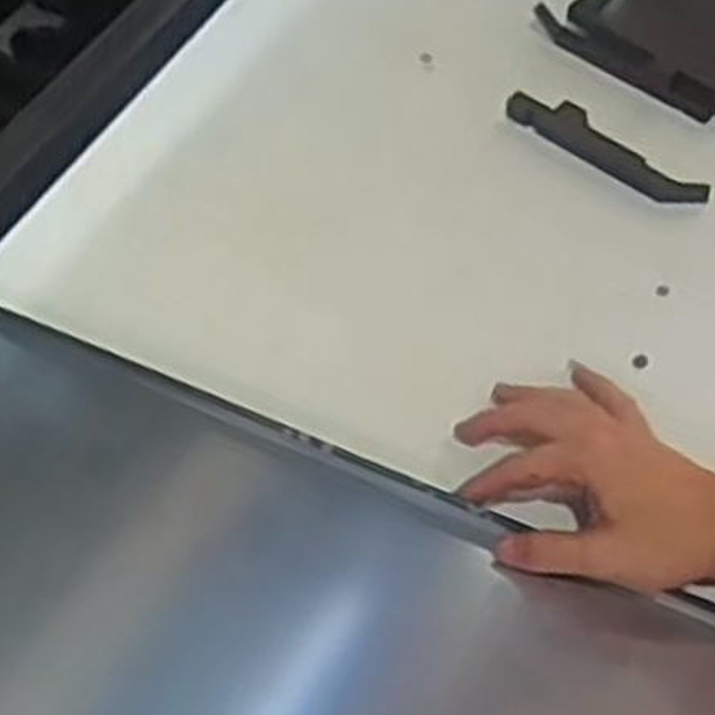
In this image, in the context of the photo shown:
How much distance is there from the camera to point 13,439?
699 millimetres

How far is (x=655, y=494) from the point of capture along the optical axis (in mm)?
559

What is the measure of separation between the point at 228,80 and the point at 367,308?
202mm

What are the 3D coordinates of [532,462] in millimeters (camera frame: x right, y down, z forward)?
(89, 53, 602)

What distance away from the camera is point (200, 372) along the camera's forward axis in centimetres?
69.6

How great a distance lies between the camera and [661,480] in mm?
565

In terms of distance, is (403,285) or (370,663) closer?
(370,663)

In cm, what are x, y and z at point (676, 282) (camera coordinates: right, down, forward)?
(18.9, -4.4, 69.8)

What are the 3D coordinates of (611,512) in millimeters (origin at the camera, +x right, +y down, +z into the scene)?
(122, 75, 564)

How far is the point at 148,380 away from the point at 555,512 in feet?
0.79

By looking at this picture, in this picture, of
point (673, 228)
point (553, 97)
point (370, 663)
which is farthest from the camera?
point (553, 97)

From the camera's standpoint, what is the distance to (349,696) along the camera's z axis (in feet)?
1.82

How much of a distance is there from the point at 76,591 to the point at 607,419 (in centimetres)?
30.0

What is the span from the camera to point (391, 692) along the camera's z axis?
0.55 metres

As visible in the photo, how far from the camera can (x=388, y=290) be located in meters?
0.72

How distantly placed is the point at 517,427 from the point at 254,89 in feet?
1.06

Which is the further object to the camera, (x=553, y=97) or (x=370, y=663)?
(x=553, y=97)

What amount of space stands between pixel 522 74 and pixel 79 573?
0.45 meters

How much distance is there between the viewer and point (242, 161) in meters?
0.79

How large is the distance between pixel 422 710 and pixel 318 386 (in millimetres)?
211

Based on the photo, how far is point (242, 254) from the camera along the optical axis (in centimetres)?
74.5

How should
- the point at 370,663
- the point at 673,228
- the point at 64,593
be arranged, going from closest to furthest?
1. the point at 370,663
2. the point at 64,593
3. the point at 673,228

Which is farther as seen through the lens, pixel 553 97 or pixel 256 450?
pixel 553 97
